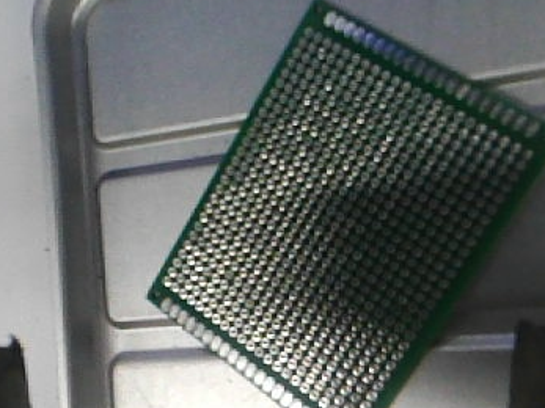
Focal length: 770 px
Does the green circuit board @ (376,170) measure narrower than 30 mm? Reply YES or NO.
NO

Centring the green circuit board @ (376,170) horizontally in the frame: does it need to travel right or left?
left

